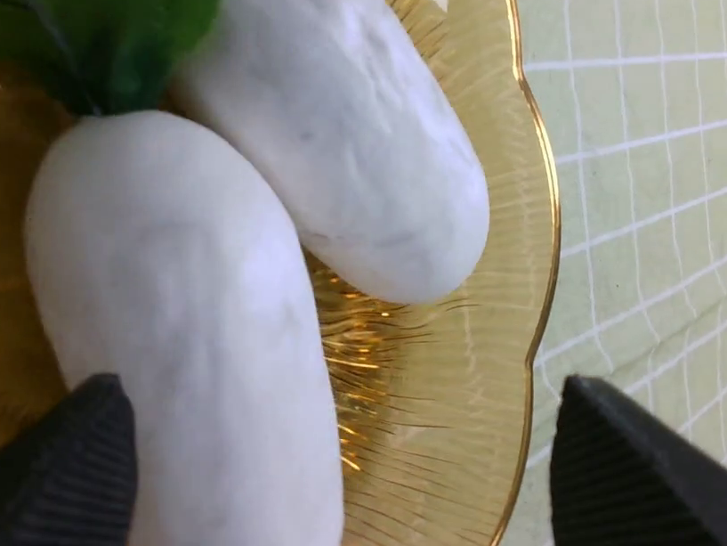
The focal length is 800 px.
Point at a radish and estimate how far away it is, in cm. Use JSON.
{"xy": [168, 273], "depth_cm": 14.2}
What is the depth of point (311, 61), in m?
0.168
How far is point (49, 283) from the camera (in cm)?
14.3
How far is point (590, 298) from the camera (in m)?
0.358
